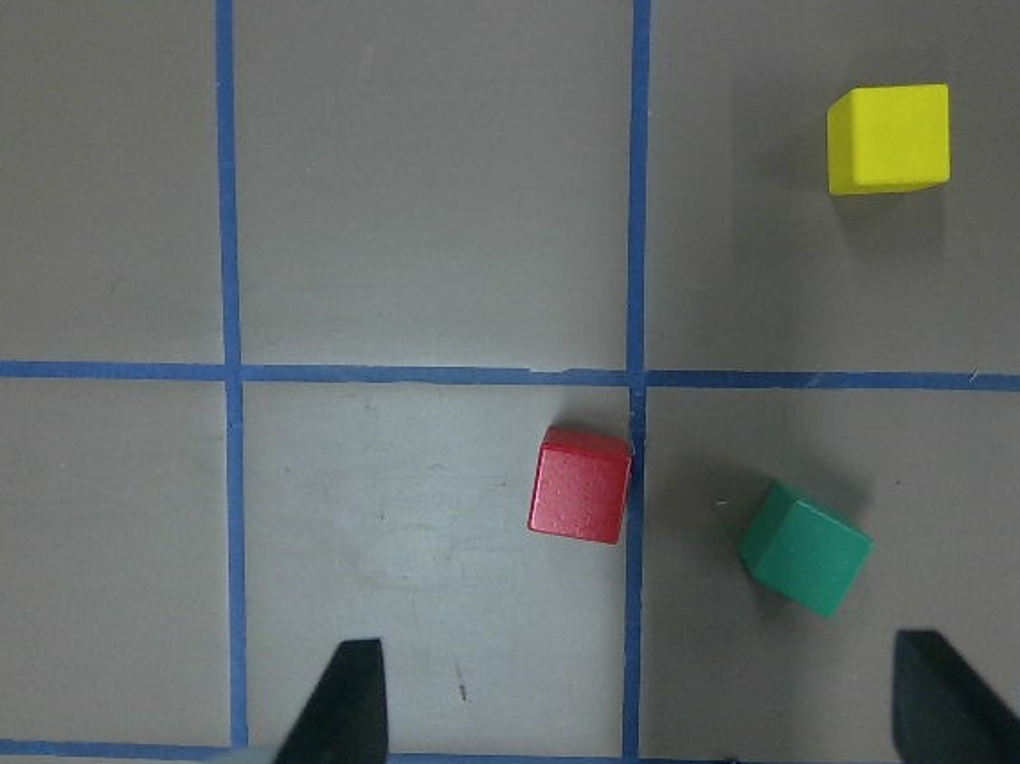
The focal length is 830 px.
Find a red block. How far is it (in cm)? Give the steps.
Position in the image: (585, 468)
Edges: (537, 477), (626, 492)
Size in the image = √((626 − 537)² + (492 − 477)²) = 90 px
Actual size ≈ 4.8 cm
Distance = focal length × actual size ÷ size in the image = 830 × 4.8 ÷ 90 = 44.3 cm
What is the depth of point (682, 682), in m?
0.50
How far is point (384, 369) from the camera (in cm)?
49.2
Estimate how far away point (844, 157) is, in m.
0.45
